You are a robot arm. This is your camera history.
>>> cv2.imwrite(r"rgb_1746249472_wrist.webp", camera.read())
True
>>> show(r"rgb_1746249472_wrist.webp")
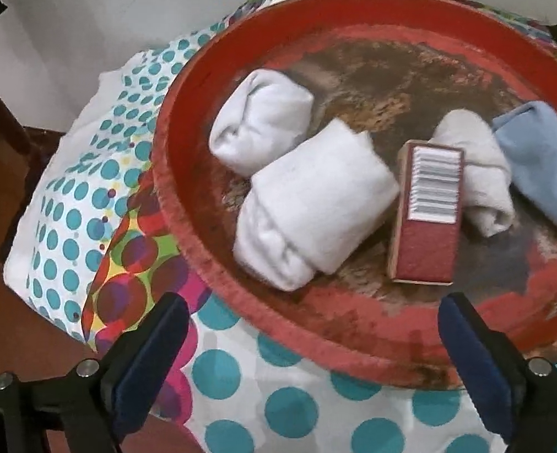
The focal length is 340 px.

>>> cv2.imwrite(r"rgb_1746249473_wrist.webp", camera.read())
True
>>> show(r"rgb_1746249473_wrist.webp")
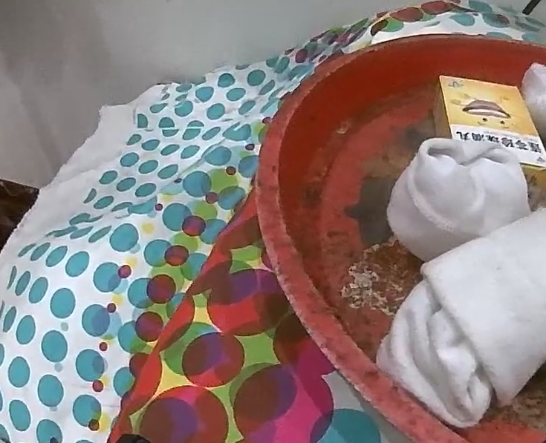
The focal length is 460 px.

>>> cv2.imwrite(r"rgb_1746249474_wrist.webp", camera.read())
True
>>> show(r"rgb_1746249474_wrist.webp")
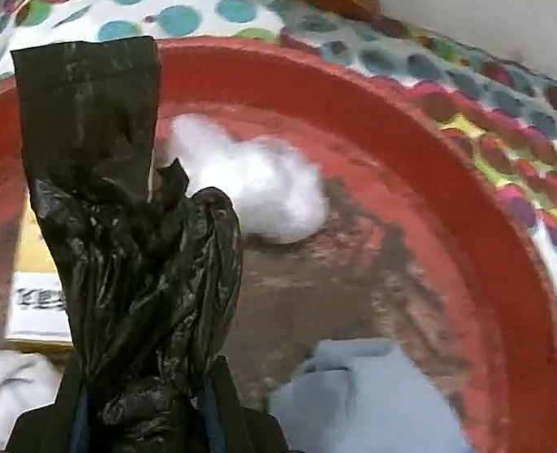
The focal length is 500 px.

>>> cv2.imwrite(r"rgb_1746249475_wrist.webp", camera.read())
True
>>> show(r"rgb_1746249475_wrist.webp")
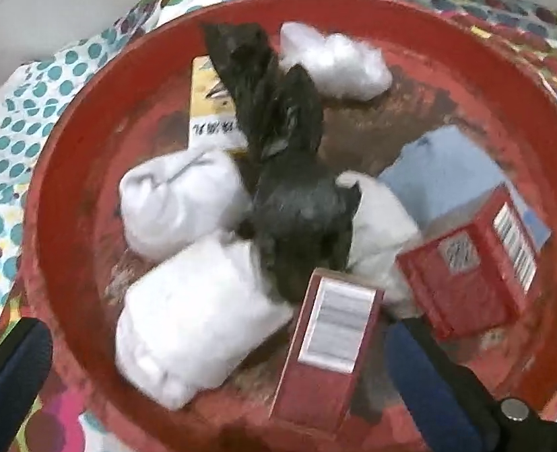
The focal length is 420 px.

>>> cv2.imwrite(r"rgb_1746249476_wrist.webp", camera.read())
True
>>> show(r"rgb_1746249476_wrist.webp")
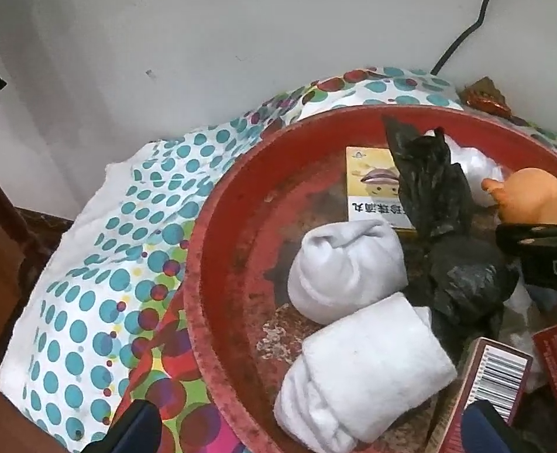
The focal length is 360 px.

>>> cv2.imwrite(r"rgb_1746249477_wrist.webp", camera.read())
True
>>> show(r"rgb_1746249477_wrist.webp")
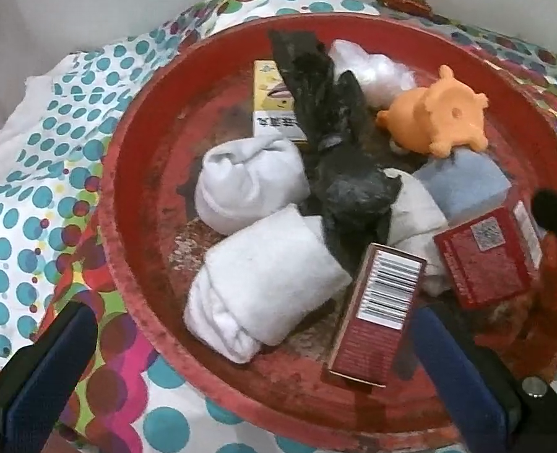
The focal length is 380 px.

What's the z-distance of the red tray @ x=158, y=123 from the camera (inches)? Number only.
9.9
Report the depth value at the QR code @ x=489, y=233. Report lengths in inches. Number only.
6.1
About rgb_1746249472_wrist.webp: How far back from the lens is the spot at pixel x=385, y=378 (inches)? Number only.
4.2
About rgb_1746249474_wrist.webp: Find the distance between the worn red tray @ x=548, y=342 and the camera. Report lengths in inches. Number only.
8.0
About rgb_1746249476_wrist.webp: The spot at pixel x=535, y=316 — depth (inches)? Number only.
5.8
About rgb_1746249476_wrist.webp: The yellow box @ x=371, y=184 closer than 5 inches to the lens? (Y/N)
N.
